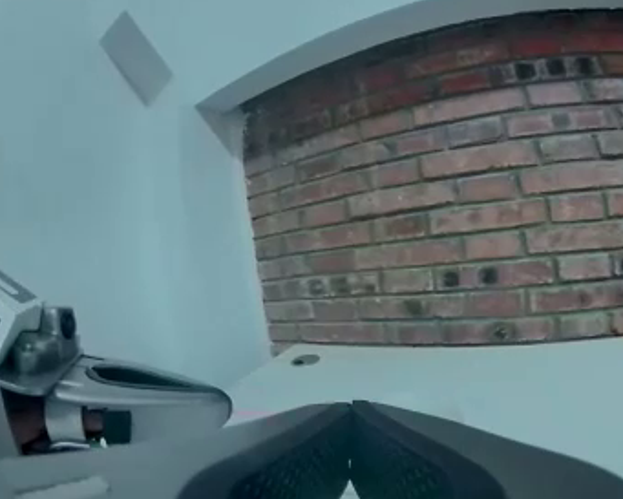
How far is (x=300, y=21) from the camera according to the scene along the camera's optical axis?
515 mm

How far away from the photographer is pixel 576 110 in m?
0.369

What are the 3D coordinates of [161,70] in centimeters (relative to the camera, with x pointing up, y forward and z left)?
(47.2, 64.3, 40.4)

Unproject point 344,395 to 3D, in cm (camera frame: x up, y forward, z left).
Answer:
(-24.9, 42.9, -5.1)

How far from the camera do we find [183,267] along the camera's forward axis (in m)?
0.653

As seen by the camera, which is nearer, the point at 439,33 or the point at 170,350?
the point at 439,33

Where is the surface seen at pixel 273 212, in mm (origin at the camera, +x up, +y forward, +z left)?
(100, 761, 105)

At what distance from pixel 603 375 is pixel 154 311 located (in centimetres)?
95.6

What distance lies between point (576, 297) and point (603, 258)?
3.71 inches

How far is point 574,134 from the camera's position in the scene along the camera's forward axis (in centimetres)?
37.6

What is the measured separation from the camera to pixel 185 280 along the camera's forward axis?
0.652 metres

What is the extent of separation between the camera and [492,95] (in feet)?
1.506

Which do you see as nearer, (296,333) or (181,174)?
(181,174)

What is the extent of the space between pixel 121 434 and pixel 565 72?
0.800 meters

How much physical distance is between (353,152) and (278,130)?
24.0cm

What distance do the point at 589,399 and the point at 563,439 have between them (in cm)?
9.8

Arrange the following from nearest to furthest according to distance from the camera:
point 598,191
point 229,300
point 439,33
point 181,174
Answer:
point 598,191
point 439,33
point 181,174
point 229,300

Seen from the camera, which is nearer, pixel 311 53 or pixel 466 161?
pixel 466 161

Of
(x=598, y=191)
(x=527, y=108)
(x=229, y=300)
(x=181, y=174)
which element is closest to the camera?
(x=598, y=191)

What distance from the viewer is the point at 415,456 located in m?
0.061

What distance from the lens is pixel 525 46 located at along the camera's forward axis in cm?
40.9

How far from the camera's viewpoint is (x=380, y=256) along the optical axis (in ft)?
1.978

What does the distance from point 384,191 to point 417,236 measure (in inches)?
4.95
